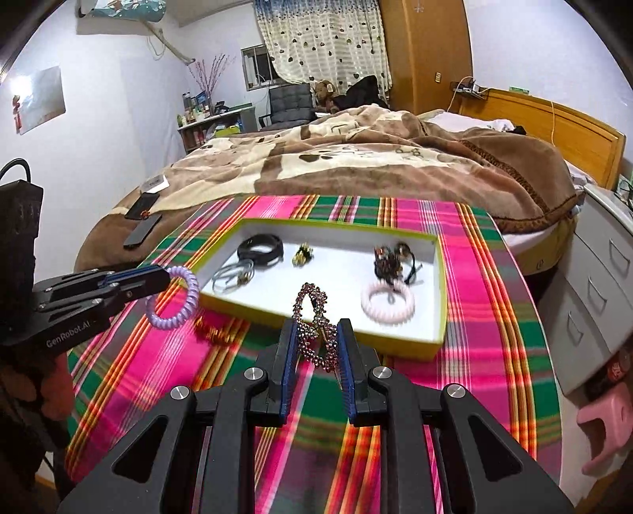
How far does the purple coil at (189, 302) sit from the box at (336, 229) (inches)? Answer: 8 inches
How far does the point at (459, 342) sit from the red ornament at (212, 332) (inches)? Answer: 10 inches
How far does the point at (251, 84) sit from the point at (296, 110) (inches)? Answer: 27 inches
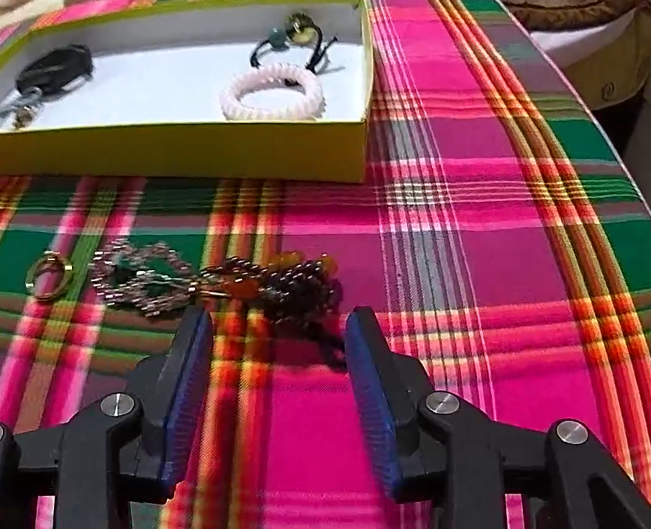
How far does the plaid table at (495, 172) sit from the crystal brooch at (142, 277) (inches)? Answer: 6 inches
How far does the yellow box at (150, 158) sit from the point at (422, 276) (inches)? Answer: 5 inches
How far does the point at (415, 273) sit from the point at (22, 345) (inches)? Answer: 6 inches
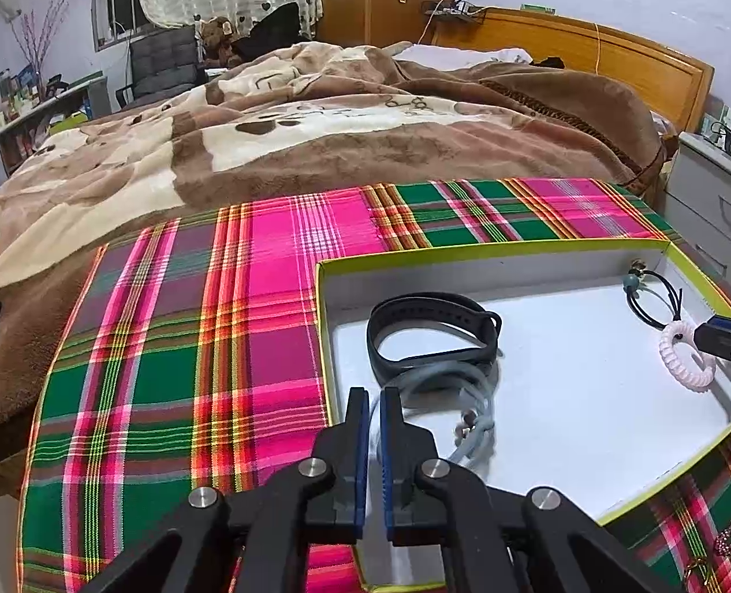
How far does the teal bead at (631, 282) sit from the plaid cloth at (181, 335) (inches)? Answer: 12 inches
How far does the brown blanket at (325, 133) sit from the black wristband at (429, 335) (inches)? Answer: 20 inches
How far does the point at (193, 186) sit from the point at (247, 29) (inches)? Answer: 85 inches
